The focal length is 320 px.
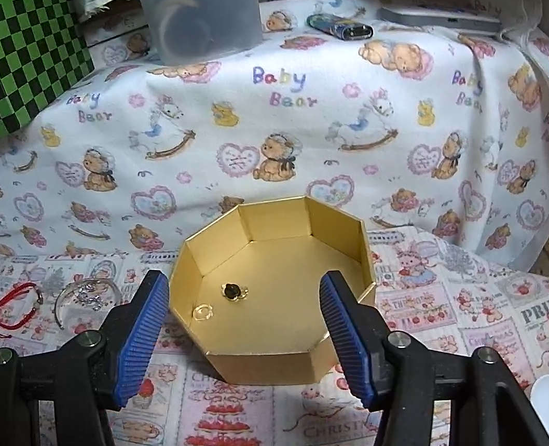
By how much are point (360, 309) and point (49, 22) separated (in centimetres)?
28.8

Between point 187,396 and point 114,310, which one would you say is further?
point 187,396

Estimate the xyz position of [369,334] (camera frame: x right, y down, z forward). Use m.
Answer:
(0.026, 0.031, 0.081)

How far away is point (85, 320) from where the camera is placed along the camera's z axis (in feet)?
0.68

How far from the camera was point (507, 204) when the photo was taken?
0.24m

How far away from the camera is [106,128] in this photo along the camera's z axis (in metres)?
0.18

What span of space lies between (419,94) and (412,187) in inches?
2.87

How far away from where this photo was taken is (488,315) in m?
0.18

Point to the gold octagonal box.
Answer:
(349, 239)

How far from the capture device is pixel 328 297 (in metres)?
0.11

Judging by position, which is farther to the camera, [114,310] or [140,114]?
[140,114]

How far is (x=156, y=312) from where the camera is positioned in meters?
0.10

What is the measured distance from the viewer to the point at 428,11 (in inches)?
7.02

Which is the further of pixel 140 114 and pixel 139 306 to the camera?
pixel 140 114

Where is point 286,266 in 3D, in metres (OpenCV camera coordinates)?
(0.009, 0.031, 0.227)

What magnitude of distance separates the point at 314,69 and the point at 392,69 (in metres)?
0.05

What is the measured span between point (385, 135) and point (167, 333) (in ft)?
0.63

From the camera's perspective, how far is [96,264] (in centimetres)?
25.1
